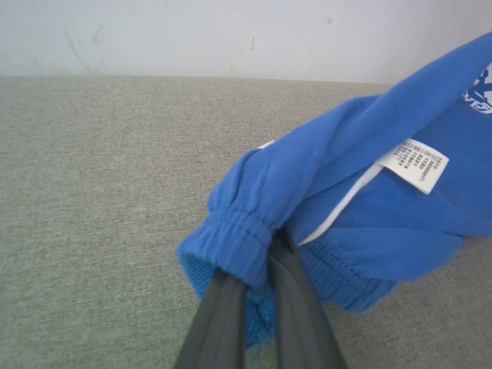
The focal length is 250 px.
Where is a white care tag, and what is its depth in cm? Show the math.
Location: (414, 160)
Edge pixels: (393, 149), (439, 177)
Apparent size = sqrt((439 - 393)**2 + (177 - 149)**2) = 54 px
Actual size ~ 2.4 cm
Distance = focal length * actual size / apparent size = 250 * 2.4 / 54 = 11.1 cm
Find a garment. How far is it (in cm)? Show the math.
Location: (400, 228)
Edge pixels: (333, 108), (419, 276)
Apparent size = sqrt((419 - 333)**2 + (276 - 108)**2) = 189 px
Actual size ~ 8.2 cm
Distance = focal length * actual size / apparent size = 250 * 8.2 / 189 = 10.8 cm
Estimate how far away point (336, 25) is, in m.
0.418
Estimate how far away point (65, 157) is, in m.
0.179
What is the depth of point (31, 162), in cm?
17.1
